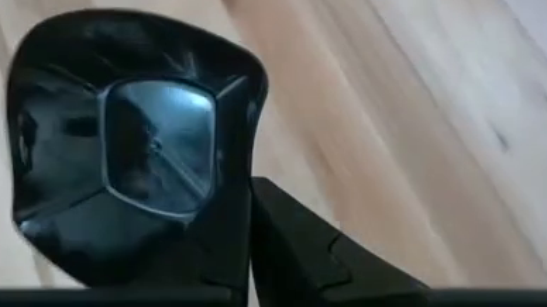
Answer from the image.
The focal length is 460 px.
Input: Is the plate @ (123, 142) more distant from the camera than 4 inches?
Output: yep
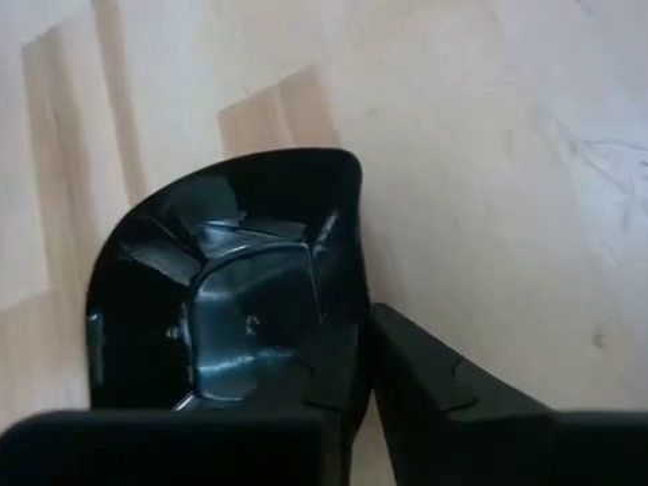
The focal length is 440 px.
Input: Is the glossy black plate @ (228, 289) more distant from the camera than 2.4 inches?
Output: yep
